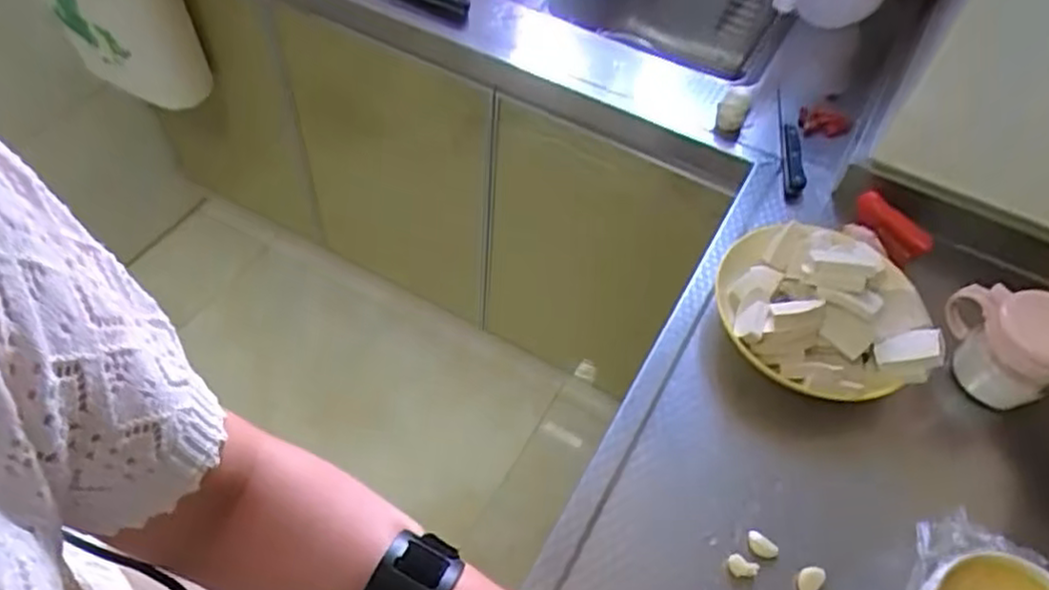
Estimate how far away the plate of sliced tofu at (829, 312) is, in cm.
67.4
